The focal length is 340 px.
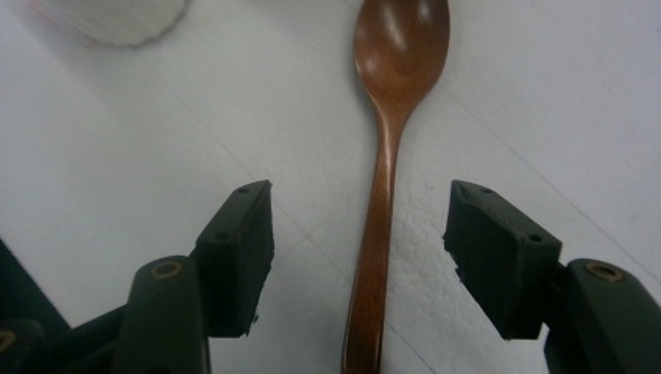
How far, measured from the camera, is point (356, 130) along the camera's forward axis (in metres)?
0.157

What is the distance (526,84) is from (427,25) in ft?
0.174

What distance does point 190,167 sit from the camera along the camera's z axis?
0.528ft

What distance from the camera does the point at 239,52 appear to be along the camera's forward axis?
0.166m

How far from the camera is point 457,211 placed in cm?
9.2

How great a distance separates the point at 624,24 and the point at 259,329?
21.5 centimetres

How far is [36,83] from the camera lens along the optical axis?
172 mm

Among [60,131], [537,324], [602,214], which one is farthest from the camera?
[60,131]

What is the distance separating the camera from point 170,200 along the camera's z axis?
160 mm

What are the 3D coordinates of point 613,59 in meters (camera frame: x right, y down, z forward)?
(0.128, -0.057, 0.152)

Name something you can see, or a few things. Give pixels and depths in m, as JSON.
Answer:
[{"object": "brown wooden spoon", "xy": [381, 194], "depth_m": 0.145}]

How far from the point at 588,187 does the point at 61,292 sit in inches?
9.62

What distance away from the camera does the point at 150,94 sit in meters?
0.167

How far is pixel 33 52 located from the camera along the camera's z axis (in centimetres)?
17.4

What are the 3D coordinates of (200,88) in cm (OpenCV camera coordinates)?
(-6.3, -4.8, 16.5)

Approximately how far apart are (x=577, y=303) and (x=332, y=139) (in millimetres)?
115

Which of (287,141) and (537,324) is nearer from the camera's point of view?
(537,324)

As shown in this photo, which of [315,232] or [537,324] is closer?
[537,324]
